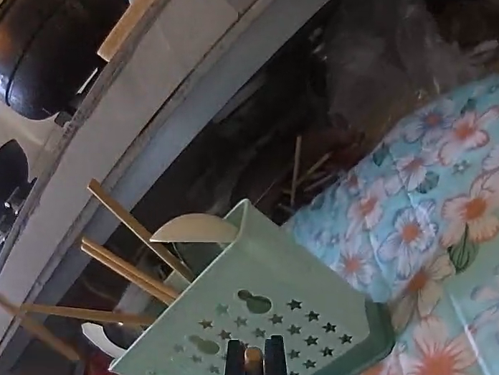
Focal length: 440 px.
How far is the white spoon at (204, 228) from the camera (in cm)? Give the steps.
Real span: about 4.7 cm
Edge pixels: (159, 227), (238, 230)
Span in the image = sqrt((238 - 159)^2 + (230 - 227)^2) = 79 px
Depth = focal length * real span / span in the image = 440 * 4.7 / 79 = 26.2 cm
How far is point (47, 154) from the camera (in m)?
1.088
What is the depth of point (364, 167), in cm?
47.6
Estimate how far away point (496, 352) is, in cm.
23.0
